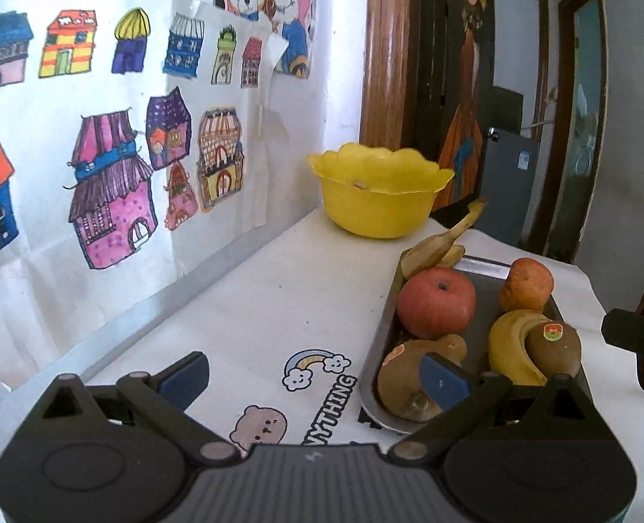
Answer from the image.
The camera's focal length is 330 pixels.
1. quick q: point (160,320) farther from cam than the metal tray at pixel (485,266)? Return a boolean.
False
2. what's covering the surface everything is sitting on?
A white sheet with cartoon prints and lettering covers it.
3. What distance is the orange-red apple at pixel (527,285) from the camera at? Tell me briefly.
About 28.5 cm.
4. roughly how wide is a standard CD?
12 cm across
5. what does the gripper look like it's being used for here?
It seems to be for picking up fruit, perhaps to move it between the tray and the yellow bowl.
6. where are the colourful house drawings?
on the white sheet on the wall
